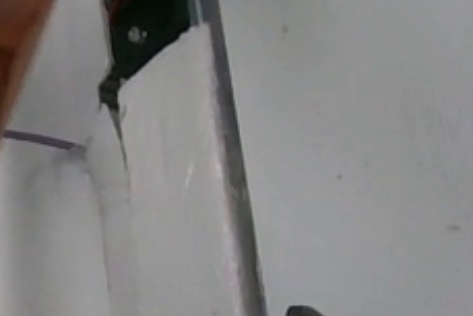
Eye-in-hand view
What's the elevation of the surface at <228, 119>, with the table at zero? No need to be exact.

0 centimetres

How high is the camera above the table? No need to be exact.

28 centimetres

